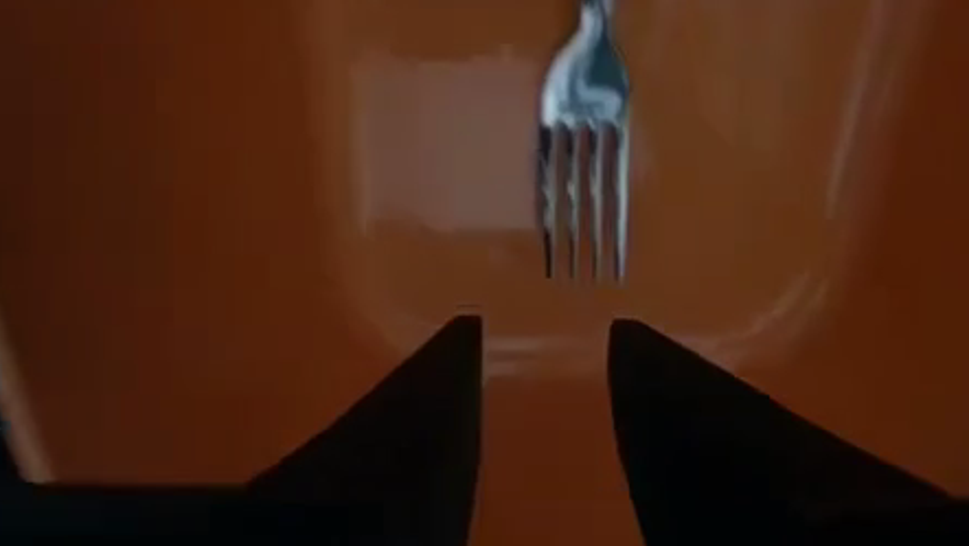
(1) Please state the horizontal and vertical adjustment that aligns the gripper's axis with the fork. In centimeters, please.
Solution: right: 1.4, then up: 2.0
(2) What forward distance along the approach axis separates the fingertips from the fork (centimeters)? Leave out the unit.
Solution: 9.9
